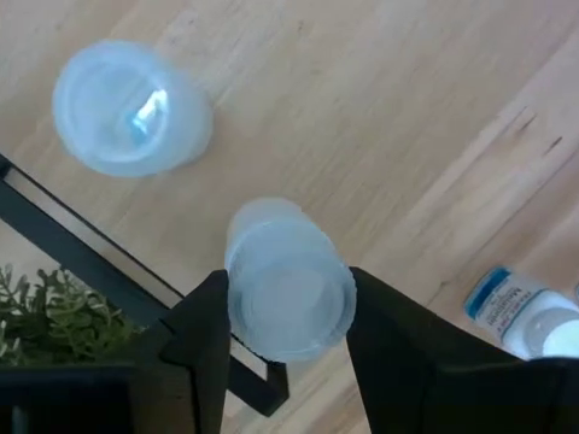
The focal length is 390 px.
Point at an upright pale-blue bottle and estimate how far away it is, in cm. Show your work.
Position in the image: (288, 283)
Edge pixels: (228, 284), (351, 274)
Span in the image = sqrt((351 - 228)^2 + (284 - 274)^2) = 123 px
Actual span: about 2.8 cm
Depth = focal length * actual span / span in the image = 390 * 2.8 / 123 = 8.9 cm
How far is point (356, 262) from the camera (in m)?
0.158
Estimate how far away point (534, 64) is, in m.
0.142
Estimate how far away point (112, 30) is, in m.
0.141
